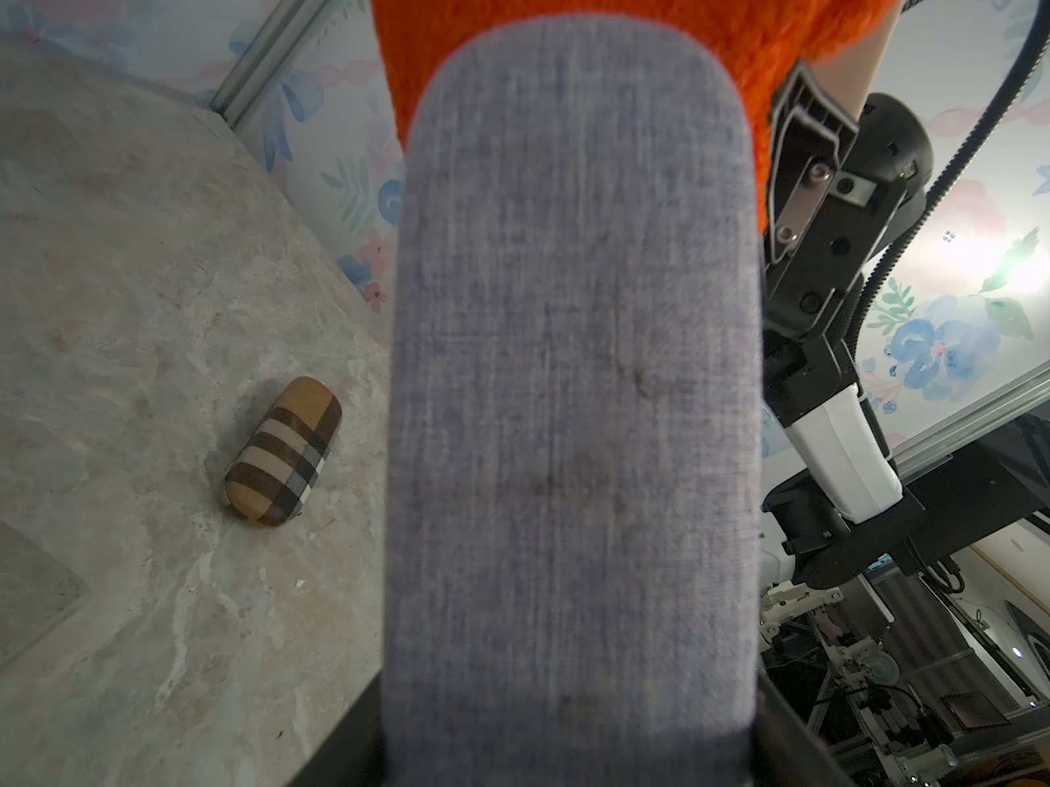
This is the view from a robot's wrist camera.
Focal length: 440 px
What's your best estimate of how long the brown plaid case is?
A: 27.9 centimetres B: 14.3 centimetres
B
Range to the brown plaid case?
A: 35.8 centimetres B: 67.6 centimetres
A
